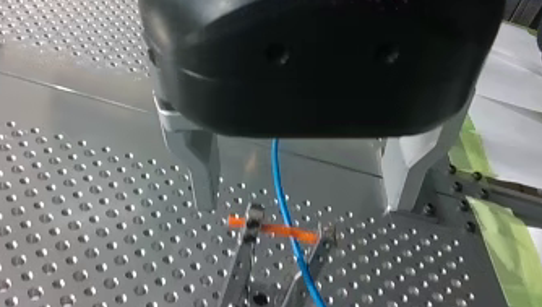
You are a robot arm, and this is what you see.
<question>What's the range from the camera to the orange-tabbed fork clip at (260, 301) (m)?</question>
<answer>0.196 meters.</answer>
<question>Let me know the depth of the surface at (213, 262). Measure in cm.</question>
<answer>36.0 centimeters.</answer>
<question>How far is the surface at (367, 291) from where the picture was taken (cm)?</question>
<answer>37.2 centimeters.</answer>
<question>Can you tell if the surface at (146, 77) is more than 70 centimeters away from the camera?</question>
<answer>No.</answer>
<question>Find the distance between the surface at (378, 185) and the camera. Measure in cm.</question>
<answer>48.4 centimeters.</answer>
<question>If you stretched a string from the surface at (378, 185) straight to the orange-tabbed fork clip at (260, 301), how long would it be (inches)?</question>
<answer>12.2 inches.</answer>
